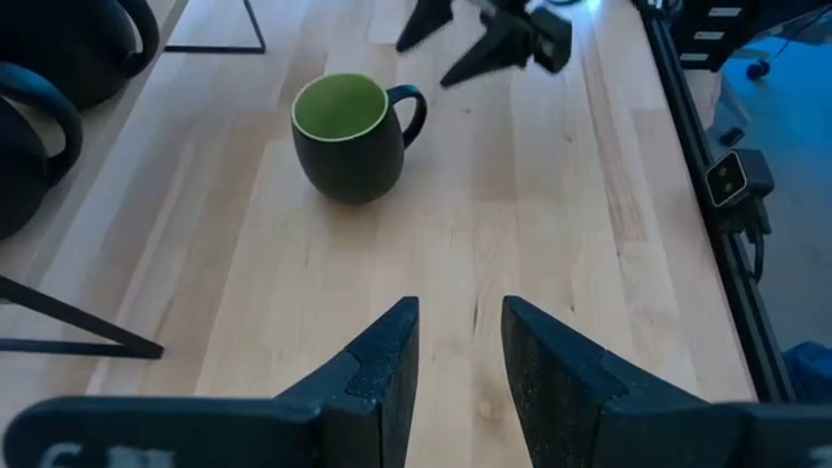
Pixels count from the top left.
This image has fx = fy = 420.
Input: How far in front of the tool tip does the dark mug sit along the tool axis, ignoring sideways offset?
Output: 252mm
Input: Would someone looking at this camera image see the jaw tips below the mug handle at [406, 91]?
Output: yes
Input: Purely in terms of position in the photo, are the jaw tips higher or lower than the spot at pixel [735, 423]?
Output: higher
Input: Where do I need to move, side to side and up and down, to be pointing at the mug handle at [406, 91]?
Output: 25mm to the left; 50mm up
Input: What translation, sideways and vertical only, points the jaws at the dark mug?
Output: 66mm to the left; 13mm up
